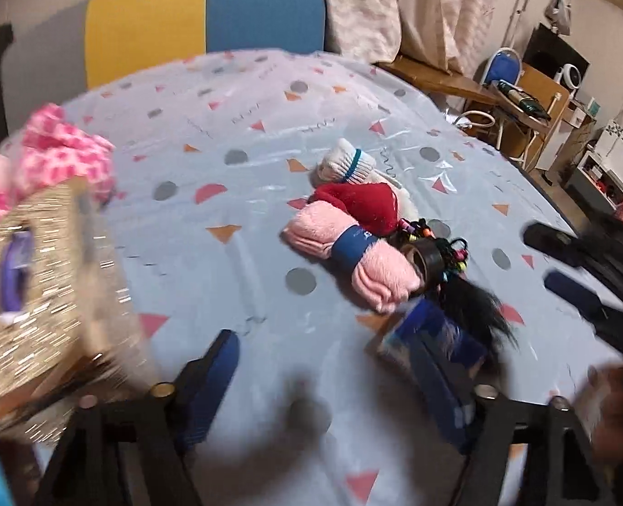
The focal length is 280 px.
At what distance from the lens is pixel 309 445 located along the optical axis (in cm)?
15.8

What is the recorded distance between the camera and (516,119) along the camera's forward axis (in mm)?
1104

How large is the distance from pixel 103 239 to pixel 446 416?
0.224m

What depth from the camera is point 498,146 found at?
4.232ft

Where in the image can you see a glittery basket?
(44, 286)

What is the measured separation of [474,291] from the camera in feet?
0.750

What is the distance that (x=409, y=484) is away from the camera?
0.138 metres

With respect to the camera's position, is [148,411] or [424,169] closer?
[148,411]

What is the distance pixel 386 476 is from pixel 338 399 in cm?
7.0

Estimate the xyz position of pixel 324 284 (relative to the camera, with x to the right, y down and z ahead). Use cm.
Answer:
(1.2, 2.7, 24.4)

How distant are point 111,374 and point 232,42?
2.802 ft

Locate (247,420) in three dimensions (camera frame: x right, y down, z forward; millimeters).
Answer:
(-45, 115, 165)

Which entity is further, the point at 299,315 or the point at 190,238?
the point at 190,238

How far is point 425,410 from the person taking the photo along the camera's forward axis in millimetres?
176

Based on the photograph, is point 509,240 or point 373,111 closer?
point 509,240

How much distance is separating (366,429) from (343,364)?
53 mm

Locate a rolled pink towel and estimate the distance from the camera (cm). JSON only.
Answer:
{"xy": [349, 255], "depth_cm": 23.1}

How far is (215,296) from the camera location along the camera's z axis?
22.3 cm

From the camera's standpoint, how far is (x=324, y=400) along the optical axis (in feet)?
0.593
